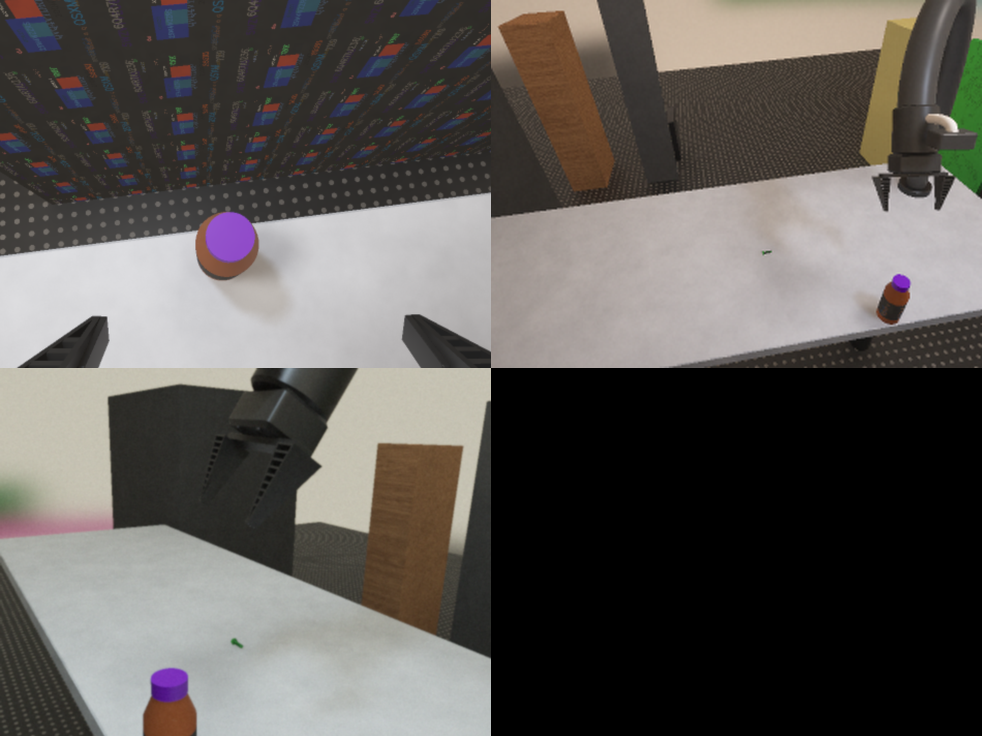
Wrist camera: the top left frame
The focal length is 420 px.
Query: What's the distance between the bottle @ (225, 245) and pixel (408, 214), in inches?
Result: 8.2 inches
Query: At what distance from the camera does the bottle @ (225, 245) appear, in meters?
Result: 0.256 meters
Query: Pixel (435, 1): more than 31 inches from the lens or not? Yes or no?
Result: no
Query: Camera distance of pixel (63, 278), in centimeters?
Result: 34.5 centimeters
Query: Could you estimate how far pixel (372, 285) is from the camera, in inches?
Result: 14.6 inches
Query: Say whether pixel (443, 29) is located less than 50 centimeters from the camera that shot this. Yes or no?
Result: no
